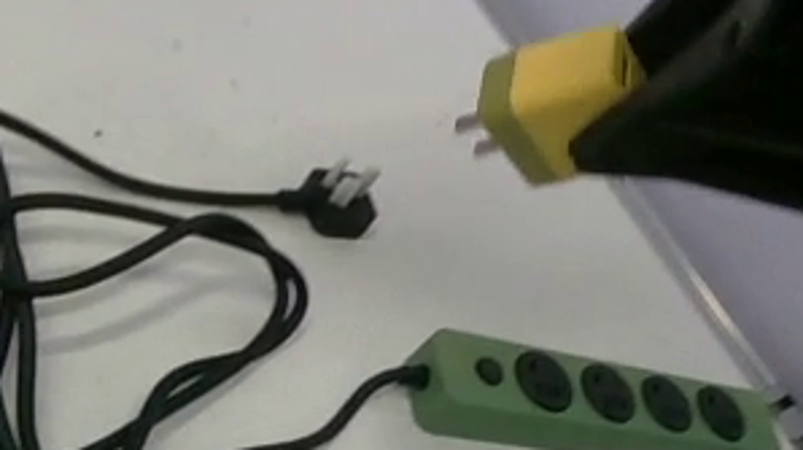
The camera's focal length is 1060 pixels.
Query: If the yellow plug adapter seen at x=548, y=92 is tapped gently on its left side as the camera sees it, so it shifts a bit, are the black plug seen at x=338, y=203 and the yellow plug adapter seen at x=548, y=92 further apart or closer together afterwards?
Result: further apart
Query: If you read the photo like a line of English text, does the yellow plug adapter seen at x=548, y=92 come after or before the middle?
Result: after
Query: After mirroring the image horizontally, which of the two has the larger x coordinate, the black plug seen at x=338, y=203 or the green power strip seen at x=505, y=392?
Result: the black plug
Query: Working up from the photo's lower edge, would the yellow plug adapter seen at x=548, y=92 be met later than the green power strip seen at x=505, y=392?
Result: yes
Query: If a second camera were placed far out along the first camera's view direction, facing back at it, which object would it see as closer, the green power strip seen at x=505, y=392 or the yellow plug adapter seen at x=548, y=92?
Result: the green power strip
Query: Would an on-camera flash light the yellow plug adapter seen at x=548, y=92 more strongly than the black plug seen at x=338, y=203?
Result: yes
